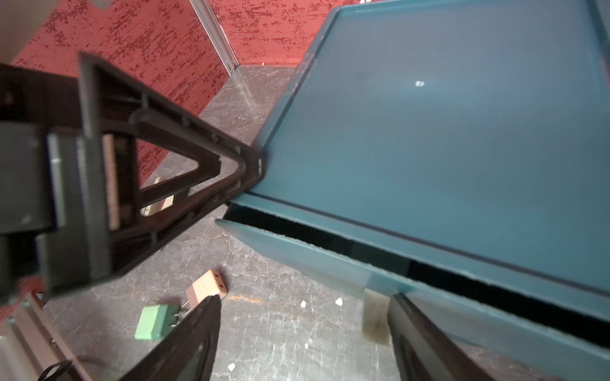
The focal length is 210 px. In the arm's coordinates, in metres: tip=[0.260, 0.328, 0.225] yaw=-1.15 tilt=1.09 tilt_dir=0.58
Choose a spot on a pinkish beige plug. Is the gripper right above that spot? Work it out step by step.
Pinkish beige plug: pixel (208, 286)
Going straight down, the gripper lands at: (351, 331)
Offset right in the image ≈ -0.196 m
Offset up in the image ≈ 0.052 m
Image right, in the arm's axes = (cos(yaw), sin(yaw)) = (cos(-1.15), sin(-1.15)) = (0.408, -0.913)
Image up, in the arm's axes = (-sin(yaw), cos(yaw)) = (0.913, 0.408)
Move = offset right · image right + offset up · image up = -0.196 · (0.408, -0.913) + 0.052 · (0.913, 0.408) = (-0.032, 0.200) m
New position = tip + move = (0.260, 0.328) + (-0.032, 0.200) = (0.228, 0.528) m
Length of the move = √((-0.032)² + 0.200²) = 0.203 m
Lined up (within 0.02 m)? 0.203 ≥ 0.02, so no
